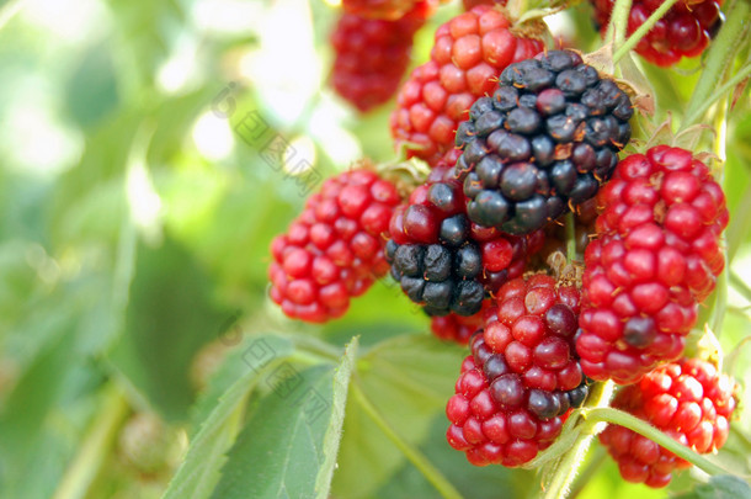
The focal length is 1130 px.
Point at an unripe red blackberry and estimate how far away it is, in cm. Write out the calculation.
Location: (650, 264)
Endpoints: (616, 380), (682, 150)
Apparent span = √((682 − 616)² + (380 − 150)²) = 239 px
Actual span ≈ 2.7 cm
Depth = focal length × actual span ÷ apparent span = 1130 × 2.7 ÷ 239 = 12.8 cm
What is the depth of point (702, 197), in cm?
12.7
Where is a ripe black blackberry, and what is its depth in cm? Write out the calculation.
Location: (541, 142)
Endpoints: (472, 219), (600, 77)
Apparent span = √((600 − 472)² + (219 − 77)²) = 191 px
Actual span ≈ 2.2 cm
Depth = focal length × actual span ÷ apparent span = 1130 × 2.2 ÷ 191 = 13.0 cm
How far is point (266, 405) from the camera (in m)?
0.169
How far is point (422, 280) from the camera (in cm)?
14.4
